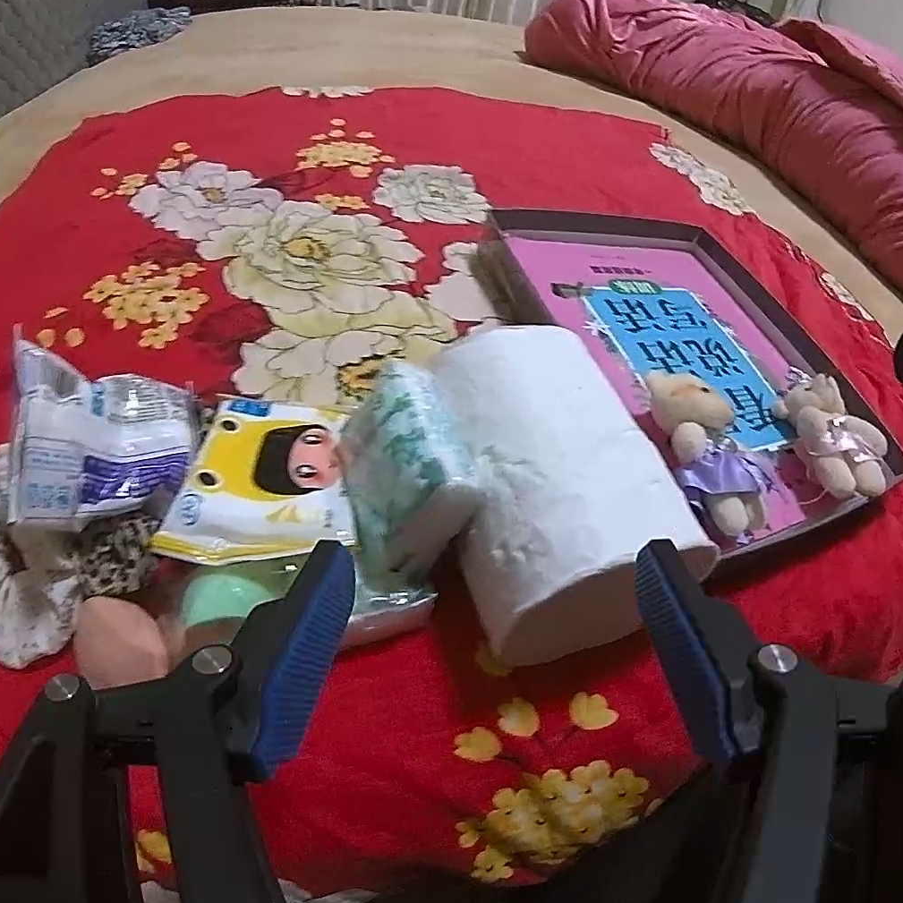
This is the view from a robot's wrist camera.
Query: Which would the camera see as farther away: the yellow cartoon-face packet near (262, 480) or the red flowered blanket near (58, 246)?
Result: red flowered blanket
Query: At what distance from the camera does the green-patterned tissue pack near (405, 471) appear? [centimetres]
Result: 18.6
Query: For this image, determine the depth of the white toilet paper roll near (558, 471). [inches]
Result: 7.4
